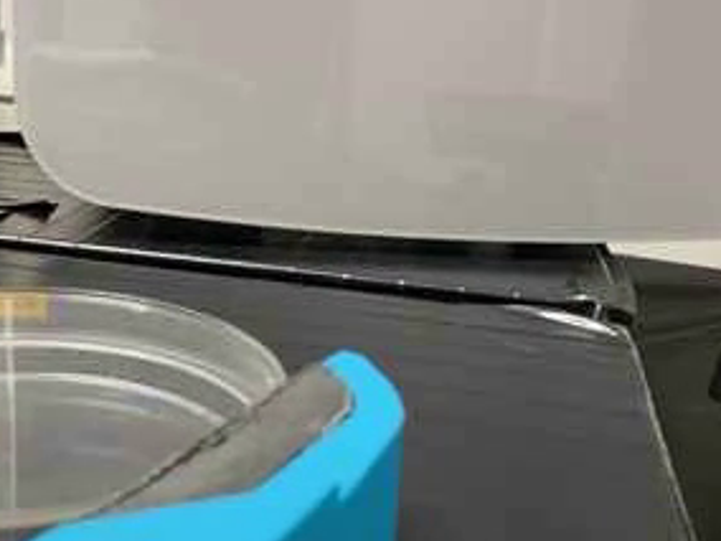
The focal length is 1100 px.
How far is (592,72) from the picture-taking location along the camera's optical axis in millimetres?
302

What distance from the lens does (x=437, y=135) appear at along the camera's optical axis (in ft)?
0.997

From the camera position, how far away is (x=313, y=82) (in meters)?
0.298

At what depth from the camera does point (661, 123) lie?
1.003 feet

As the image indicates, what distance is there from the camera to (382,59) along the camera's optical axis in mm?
298

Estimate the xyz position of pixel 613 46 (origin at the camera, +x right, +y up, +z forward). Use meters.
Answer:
(0.068, 0.060, 0.300)

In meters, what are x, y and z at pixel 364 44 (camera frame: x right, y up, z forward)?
(0.001, 0.061, 0.297)

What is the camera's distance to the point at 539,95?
30.3 cm

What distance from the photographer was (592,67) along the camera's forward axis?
302 millimetres

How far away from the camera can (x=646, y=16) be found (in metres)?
0.298

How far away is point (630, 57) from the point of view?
0.301 m
